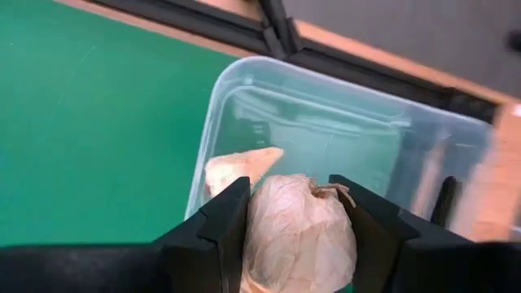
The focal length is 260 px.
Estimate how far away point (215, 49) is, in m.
0.22
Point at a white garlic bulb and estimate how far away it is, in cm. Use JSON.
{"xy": [297, 236], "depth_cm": 7.7}
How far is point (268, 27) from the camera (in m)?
0.20
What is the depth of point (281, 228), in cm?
7.9
